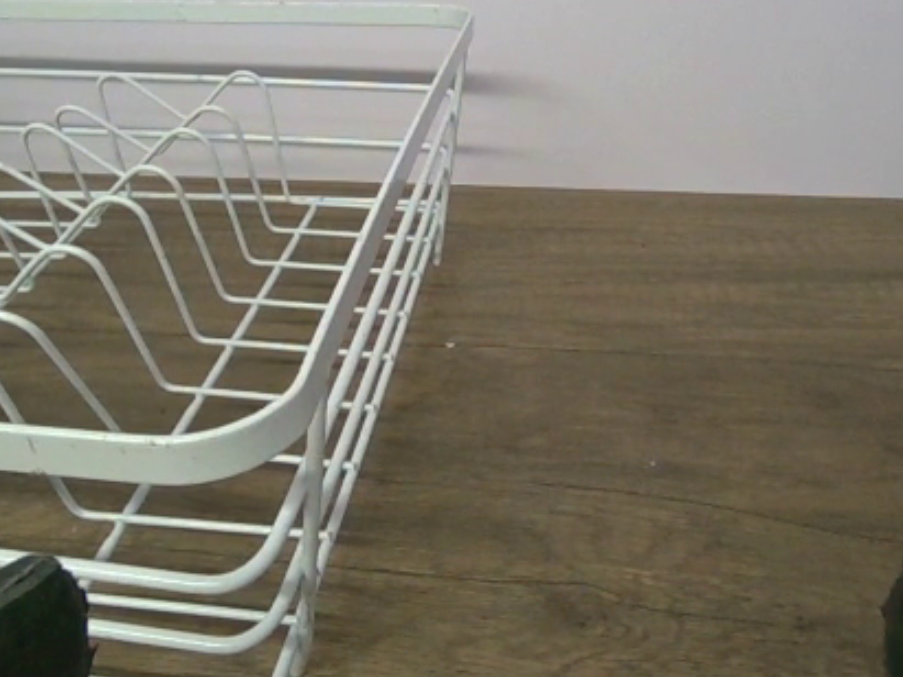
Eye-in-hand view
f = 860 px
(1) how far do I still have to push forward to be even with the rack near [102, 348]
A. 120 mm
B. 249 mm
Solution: B. 249 mm
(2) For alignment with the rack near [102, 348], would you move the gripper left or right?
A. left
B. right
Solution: A. left
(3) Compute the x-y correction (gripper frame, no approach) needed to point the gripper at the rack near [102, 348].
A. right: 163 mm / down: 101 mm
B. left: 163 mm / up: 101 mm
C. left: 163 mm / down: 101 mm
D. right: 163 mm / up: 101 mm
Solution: C. left: 163 mm / down: 101 mm
